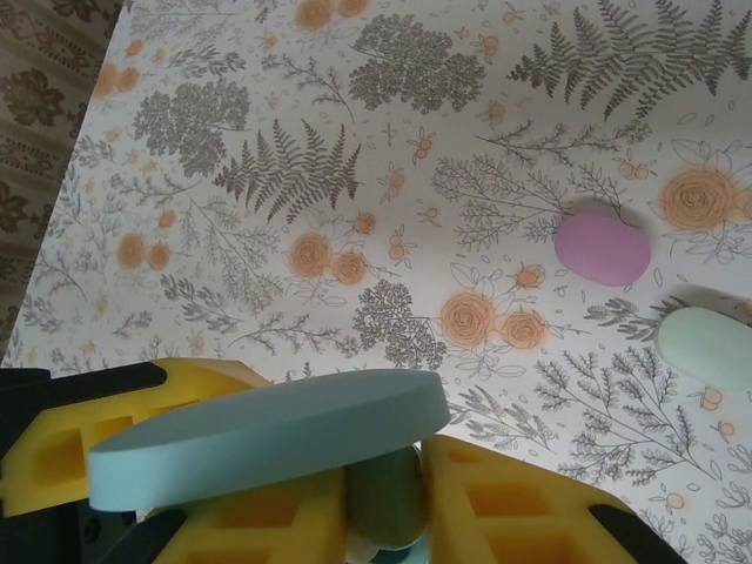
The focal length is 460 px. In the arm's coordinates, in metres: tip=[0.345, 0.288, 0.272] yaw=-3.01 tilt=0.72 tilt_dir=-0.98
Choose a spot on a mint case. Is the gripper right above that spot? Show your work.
Mint case: at (705, 346)
Spot straight below the gripper: (385, 456)
Offset right in the picture ~ 0.116 m
Offset up in the picture ~ 0.028 m
Picture right, in the arm's axes = (cos(yaw), sin(yaw)) = (cos(-3.01), sin(-3.01)) = (-0.991, -0.131)
Picture up, in the arm's axes = (-sin(yaw), cos(yaw)) = (0.131, -0.991)
Move = offset right * picture right + offset up * picture up = 0.116 * (-0.991, -0.131) + 0.028 * (0.131, -0.991) = (-0.111, -0.043) m
New position = tip + move = (0.345, 0.288) + (-0.111, -0.043) = (0.234, 0.245) m
Length of the move = sqrt((-0.111)**2 + (-0.043)**2) = 0.119 m
Lined up (within 0.02 m)? 0.119 >= 0.02, so no
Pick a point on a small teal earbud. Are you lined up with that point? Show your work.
Small teal earbud: at (387, 492)
Spot straight below the gripper: (385, 456)
Offset right in the picture ~ 0.005 m
Offset up in the picture ~ -0.004 m
Picture right, in the arm's axes = (cos(yaw), sin(yaw)) = (cos(-3.01), sin(-3.01)) = (-0.991, -0.131)
Picture up, in the arm's axes = (-sin(yaw), cos(yaw)) = (0.131, -0.991)
Move = offset right * picture right + offset up * picture up = 0.005 * (-0.991, -0.131) + (-0.004) * (0.131, -0.991) = (-0.005, 0.003) m
New position = tip + move = (0.345, 0.288) + (-0.005, 0.003) = (0.340, 0.291) m
Length of the move = sqrt((-0.005)**2 + 0.003**2) = 0.006 m
Lined up (within 0.02 m)? 0.006 < 0.02, so yes
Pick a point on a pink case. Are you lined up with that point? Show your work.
Pink case: at (602, 248)
Spot straight below the gripper: (385, 456)
Offset right in the picture ~ 0.067 m
Offset up in the picture ~ 0.093 m
Picture right, in the arm's axes = (cos(yaw), sin(yaw)) = (cos(-3.01), sin(-3.01)) = (-0.991, -0.131)
Picture up, in the arm's axes = (-sin(yaw), cos(yaw)) = (0.131, -0.991)
Move = offset right * picture right + offset up * picture up = 0.067 * (-0.991, -0.131) + 0.093 * (0.131, -0.991) = (-0.054, -0.101) m
New position = tip + move = (0.345, 0.288) + (-0.054, -0.101) = (0.291, 0.187) m
Length of the move = sqrt((-0.054)**2 + (-0.101)**2) = 0.115 m
Lined up (within 0.02 m)? 0.115 >= 0.02, so no
